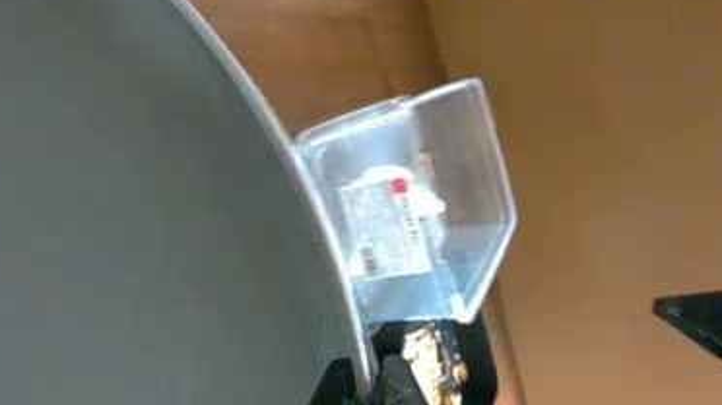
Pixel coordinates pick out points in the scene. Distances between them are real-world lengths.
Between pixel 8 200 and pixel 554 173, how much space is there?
3.044ft

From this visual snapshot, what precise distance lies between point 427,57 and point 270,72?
485 mm

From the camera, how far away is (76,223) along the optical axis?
14.0 centimetres

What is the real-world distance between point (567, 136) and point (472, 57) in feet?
0.65

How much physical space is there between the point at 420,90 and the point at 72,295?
2.555 ft

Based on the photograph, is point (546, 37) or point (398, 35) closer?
point (398, 35)

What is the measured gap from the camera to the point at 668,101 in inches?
35.40

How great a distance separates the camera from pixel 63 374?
0.15 m

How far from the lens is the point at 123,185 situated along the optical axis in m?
0.13

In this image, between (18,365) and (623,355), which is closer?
(18,365)

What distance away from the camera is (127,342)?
14.3cm

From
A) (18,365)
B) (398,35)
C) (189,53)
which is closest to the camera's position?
(189,53)

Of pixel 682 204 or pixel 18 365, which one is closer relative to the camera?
pixel 18 365

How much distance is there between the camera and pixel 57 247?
0.469ft

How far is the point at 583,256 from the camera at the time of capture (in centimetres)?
98.7

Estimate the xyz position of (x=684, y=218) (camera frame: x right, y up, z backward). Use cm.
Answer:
(47.6, -2.2, -91.8)

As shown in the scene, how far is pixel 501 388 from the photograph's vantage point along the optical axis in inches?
37.10

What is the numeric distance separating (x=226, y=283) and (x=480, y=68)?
936mm

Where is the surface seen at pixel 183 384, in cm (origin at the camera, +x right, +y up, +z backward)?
(-3.8, -3.9, -13.9)

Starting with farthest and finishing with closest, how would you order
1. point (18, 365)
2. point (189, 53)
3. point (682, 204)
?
point (682, 204)
point (18, 365)
point (189, 53)

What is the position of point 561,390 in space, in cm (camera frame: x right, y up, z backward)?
(32.8, -30.6, -103.6)

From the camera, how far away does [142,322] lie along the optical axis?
0.14m
